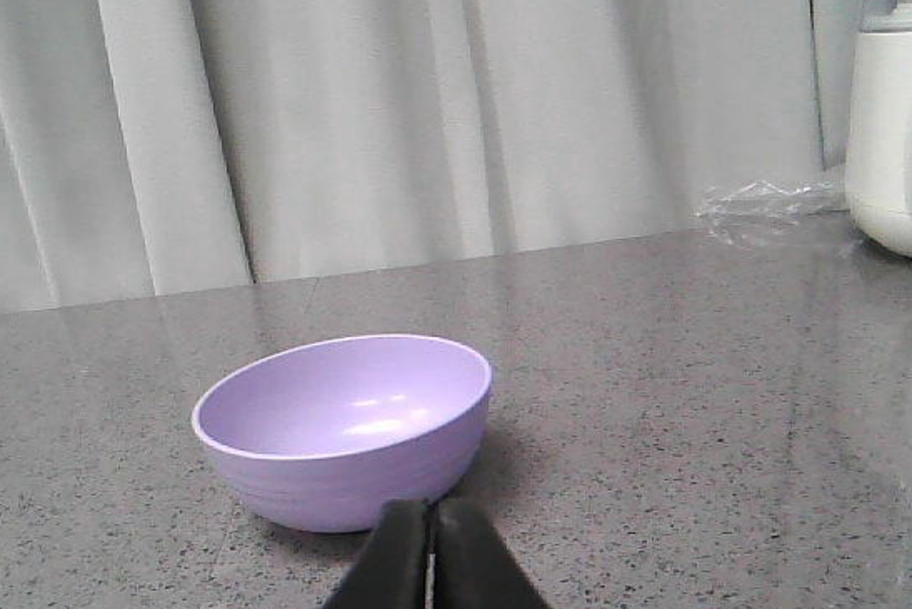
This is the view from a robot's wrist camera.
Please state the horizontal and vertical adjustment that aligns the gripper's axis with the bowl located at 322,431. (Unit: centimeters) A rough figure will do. Aligning the claw with the bowl located at 322,431 in gripper coordinates takes 5 centimeters left and 12 centimeters down.
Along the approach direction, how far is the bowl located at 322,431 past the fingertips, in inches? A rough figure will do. In the gripper's forward direction, the gap from the tips to the bowl located at 322,431 measures 11 inches.
